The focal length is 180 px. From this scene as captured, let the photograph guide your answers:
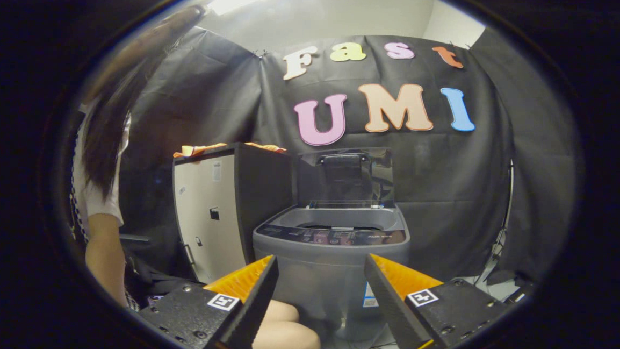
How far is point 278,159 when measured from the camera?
0.60m

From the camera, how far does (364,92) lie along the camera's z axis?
0.79 meters

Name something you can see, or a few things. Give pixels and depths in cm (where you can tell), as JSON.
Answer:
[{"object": "grey top-loading washing machine", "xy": [330, 260], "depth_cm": 33.2}, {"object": "person", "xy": [101, 201]}]

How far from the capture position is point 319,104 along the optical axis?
2.906 ft

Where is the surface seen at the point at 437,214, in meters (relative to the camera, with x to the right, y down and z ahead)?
(0.612, 0.214, 0.670)

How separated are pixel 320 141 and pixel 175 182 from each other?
2.320 ft

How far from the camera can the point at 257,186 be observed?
0.49 metres

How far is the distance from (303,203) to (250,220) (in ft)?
0.95

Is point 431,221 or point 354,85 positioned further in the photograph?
point 354,85

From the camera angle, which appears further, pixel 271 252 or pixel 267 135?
pixel 267 135

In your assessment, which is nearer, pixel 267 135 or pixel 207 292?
pixel 207 292

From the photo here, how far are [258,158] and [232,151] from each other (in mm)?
90

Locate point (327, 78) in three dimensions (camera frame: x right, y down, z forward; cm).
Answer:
(8.7, -63.8, 87.1)

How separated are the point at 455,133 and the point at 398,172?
15.99 inches

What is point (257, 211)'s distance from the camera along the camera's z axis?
487mm

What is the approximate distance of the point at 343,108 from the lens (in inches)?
32.71

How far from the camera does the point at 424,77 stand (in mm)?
678

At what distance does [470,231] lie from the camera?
0.59 m
